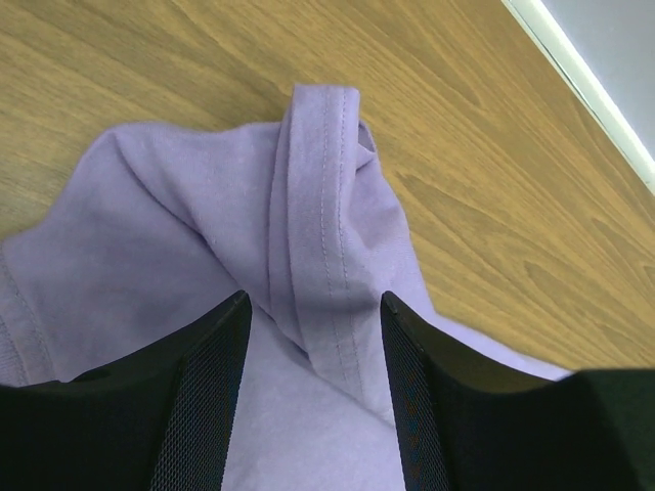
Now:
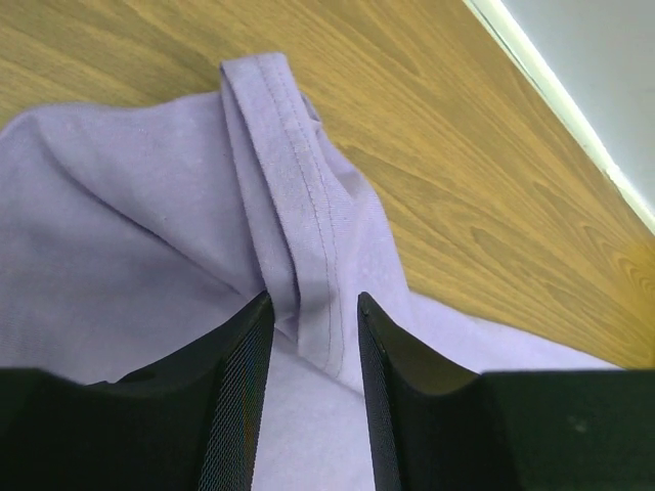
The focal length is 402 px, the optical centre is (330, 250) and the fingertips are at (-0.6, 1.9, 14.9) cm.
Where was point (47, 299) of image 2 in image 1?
[116, 312]
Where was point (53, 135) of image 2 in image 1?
[130, 152]
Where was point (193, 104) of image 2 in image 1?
[257, 132]
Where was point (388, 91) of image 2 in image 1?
[448, 121]
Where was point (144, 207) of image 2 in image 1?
[200, 228]
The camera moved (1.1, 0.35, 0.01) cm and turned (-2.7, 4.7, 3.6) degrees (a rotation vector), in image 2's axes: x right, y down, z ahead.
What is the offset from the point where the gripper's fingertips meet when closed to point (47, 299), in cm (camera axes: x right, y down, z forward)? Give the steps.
Match in image 1: (116, 312)
Lens distortion: small, but the parallax is too slight for a reliable depth
Depth by eye ≈ 13.7 cm
Right of the camera ≈ -9.8 cm
Down from the camera ≈ 1.7 cm
From the fingertips = (right, down, depth) − fingertips = (-9.8, 1.7, 13.7) − (-0.6, 1.9, 14.9) = (-9.2, -0.2, -1.2) cm
Would closing now pinch that exact spot? no
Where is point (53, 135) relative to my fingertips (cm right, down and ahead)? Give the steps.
Match in image 1: (130, 152)
Lens distortion: too large to triangulate
Depth by eye ≈ 13.6 cm
Right of the camera = (x − centre x) × depth ÷ focal length = (53 − 330) × 13.6 ÷ 402 = -9.4 cm
Down from the camera = (y − centre y) × depth ÷ focal length = (135 − 250) × 13.6 ÷ 402 = -3.9 cm
From the fingertips = (right, down, depth) − fingertips = (-9.4, -3.9, 13.6) − (-0.6, 1.9, 14.9) = (-8.8, -5.8, -1.3) cm
Would closing now pinch that exact spot? no
